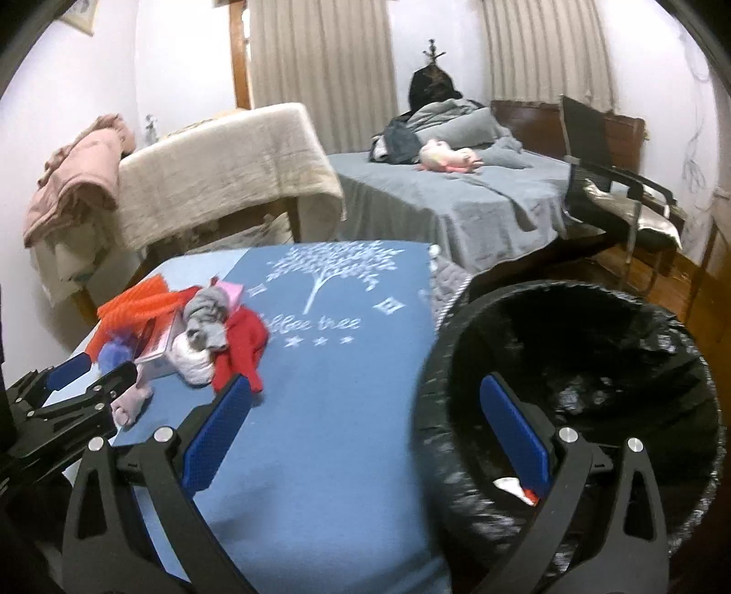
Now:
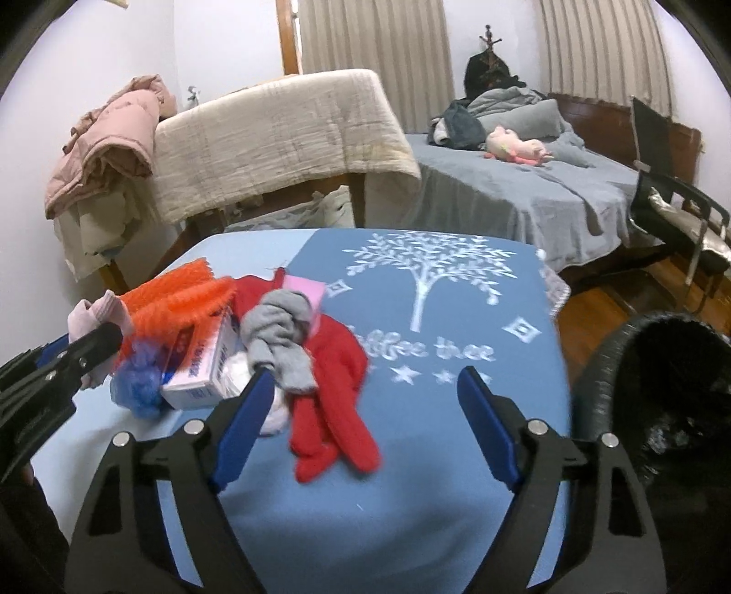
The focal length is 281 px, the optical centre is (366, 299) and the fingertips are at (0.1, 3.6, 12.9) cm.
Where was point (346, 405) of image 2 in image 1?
[245, 356]
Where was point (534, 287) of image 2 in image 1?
[411, 275]
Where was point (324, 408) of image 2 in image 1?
[232, 358]
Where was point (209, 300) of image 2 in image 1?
[166, 303]
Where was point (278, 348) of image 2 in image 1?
[205, 323]
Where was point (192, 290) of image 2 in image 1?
[152, 297]
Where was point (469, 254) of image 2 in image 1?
[363, 255]
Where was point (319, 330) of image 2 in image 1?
[235, 314]
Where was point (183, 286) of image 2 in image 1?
[145, 296]
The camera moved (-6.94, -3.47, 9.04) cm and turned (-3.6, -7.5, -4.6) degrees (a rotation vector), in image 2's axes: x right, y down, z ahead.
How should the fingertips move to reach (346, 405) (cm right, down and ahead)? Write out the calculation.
In image 1: (245, 356)
Lens distortion: small
Corrected for the turn = (245, 356) rotated by (3.6, 7.5, 4.6) degrees = (284, 328)
Parallax in y = 328 − 405 = -77 px
Pixels from centre = 328 − 299 = 29 px
Depth = (focal length × move down − pixels from centre × move ahead) ÷ parallax = (281 × (-3.47) − 29 × 9.04) ÷ (-77) = (-975.07 − 262.16) ÷ (-77) = -1237.23 ÷ (-77) = 16.1 cm
Right of the camera ≈ -1.2 cm
Down from the camera ≈ 6.4 cm
Offset = (right, down, depth) − fingertips = (-1.2, 6.4, 16.1) − (0.1, 3.6, 12.9) = (-1.3, 2.8, 3.2) cm
Between the fingers? no
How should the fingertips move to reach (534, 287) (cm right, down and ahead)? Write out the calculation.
In image 1: (411, 275)
Lens distortion: too large to triangulate
Depth ≈ 26.2 cm
Right of the camera ≈ 18.0 cm
Down from the camera ≈ -1.3 cm
Offset = (right, down, depth) − fingertips = (18.0, -1.3, 26.2) − (0.1, 3.6, 12.9) = (17.9, -4.9, 13.3) cm
Between the fingers? no
